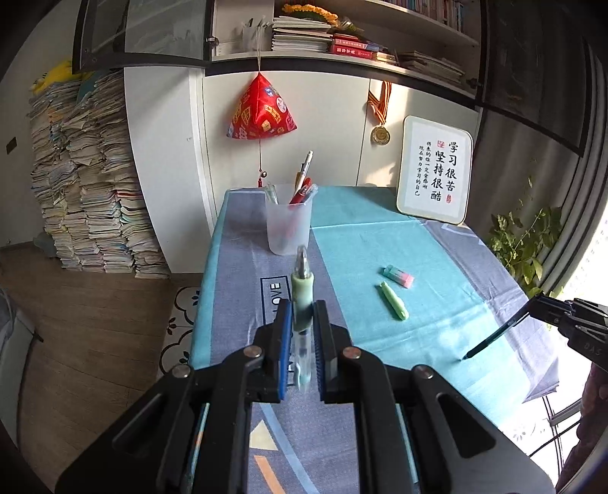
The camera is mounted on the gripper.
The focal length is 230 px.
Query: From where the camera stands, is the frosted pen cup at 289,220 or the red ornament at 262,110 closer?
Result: frosted pen cup
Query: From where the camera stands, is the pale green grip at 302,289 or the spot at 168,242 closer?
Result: pale green grip at 302,289
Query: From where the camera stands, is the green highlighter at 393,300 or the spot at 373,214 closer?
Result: green highlighter at 393,300
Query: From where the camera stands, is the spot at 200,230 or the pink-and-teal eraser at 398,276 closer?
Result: pink-and-teal eraser at 398,276
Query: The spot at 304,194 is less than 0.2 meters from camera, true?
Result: No.
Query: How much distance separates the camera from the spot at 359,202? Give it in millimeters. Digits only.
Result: 527
